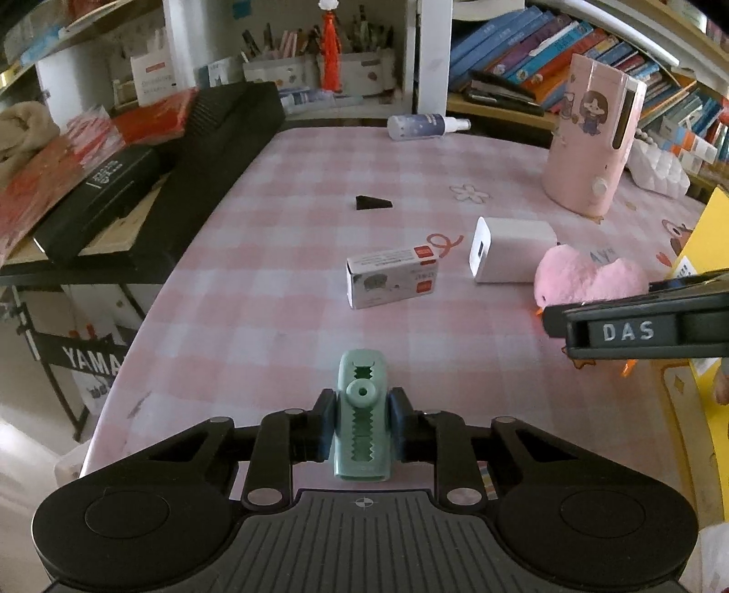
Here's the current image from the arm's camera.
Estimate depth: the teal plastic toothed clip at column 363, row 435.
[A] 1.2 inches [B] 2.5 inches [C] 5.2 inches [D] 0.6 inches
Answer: [C] 5.2 inches
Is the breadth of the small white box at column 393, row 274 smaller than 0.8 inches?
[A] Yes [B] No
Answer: [B] No
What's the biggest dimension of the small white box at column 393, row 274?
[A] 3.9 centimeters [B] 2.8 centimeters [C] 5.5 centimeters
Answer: [C] 5.5 centimeters
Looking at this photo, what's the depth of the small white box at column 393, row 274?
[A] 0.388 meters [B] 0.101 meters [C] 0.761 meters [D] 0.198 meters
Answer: [D] 0.198 meters
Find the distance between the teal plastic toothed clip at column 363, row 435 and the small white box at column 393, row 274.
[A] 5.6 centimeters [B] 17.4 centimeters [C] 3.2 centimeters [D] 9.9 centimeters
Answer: [D] 9.9 centimeters
